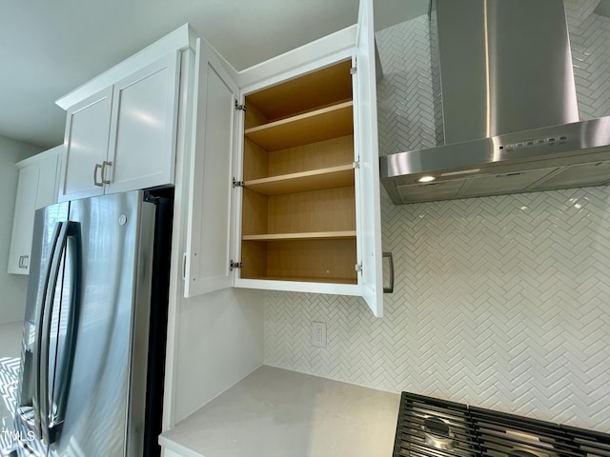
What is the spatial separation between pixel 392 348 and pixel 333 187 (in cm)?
88

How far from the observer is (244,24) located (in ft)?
4.14

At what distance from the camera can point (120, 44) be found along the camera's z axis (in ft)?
4.53

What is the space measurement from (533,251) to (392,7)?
132cm

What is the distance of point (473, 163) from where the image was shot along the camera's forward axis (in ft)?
2.33

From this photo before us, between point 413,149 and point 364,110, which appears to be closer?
point 364,110

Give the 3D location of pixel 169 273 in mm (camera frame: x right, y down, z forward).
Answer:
(-570, 190, 1020)

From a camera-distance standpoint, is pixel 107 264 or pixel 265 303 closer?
pixel 107 264

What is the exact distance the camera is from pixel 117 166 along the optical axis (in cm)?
121

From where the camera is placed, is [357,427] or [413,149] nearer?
[357,427]

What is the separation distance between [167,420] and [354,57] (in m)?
1.64

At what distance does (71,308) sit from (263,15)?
1609mm

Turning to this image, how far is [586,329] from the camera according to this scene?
915 millimetres

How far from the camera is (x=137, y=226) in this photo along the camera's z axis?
918 millimetres

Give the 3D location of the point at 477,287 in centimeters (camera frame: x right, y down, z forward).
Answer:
(76, 26, 107)

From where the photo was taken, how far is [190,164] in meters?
1.01

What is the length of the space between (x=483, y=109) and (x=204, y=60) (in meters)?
1.10

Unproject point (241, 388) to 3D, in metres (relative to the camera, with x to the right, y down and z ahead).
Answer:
(-0.32, 0.82, 1.23)

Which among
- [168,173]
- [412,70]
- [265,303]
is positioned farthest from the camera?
[265,303]

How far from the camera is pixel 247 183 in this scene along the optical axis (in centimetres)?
126

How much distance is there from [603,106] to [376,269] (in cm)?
117

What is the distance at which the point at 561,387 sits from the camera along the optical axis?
927 millimetres

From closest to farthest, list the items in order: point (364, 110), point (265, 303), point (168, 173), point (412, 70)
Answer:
1. point (364, 110)
2. point (168, 173)
3. point (412, 70)
4. point (265, 303)
